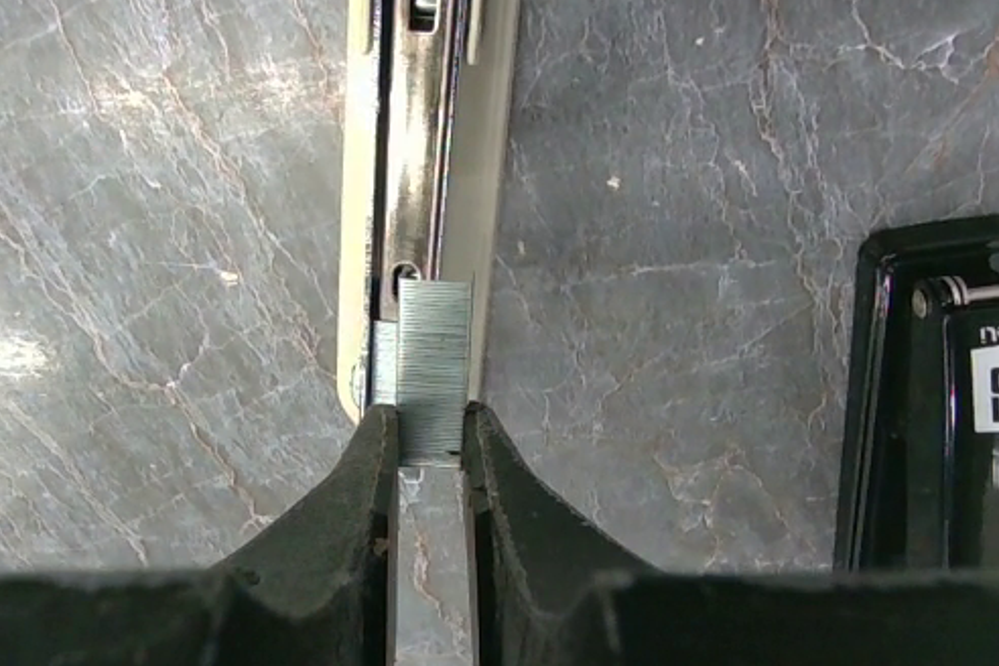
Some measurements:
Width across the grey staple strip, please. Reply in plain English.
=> Best guess: 1.3 cm.
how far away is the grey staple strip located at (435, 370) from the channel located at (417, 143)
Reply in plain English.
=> 4.2 cm
